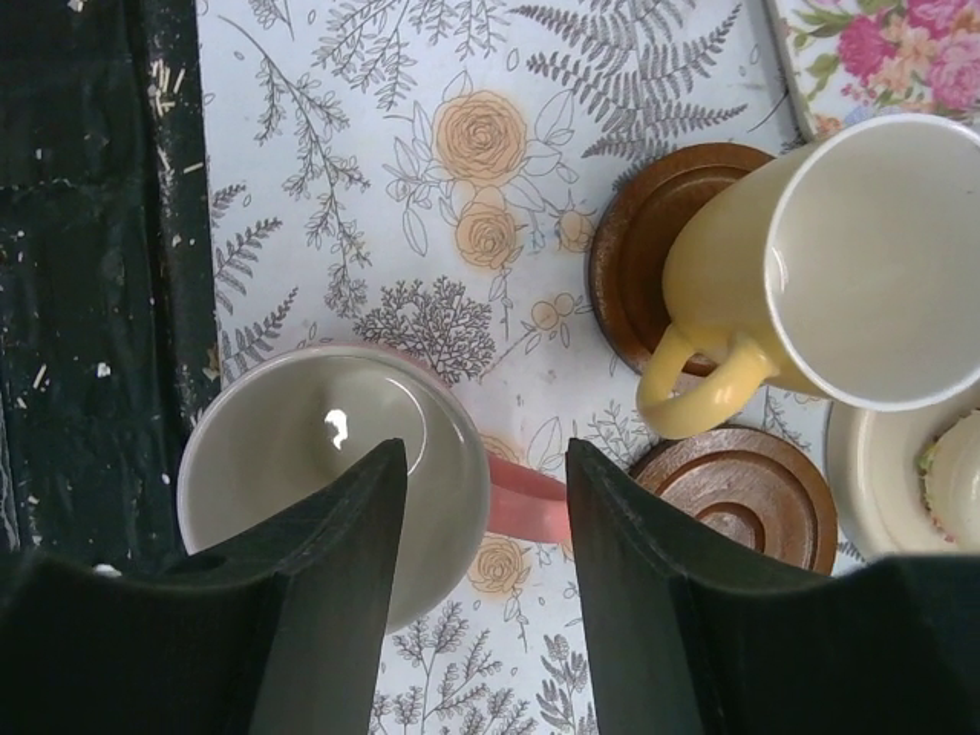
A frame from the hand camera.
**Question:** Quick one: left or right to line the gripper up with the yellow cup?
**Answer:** right

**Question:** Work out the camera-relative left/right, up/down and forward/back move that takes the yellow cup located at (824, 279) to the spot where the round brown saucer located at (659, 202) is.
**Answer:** left 2.0 inches / up 1.5 inches / forward 1.4 inches

